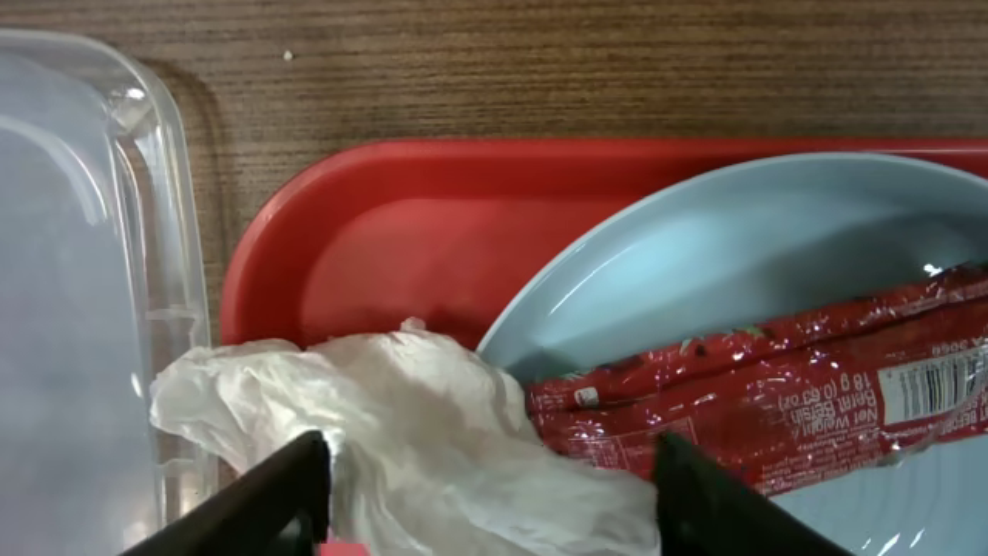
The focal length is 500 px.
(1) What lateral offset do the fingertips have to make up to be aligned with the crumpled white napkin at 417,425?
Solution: 1.6 centimetres to the left
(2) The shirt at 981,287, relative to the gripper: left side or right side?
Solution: I don't see any shirt in this image.
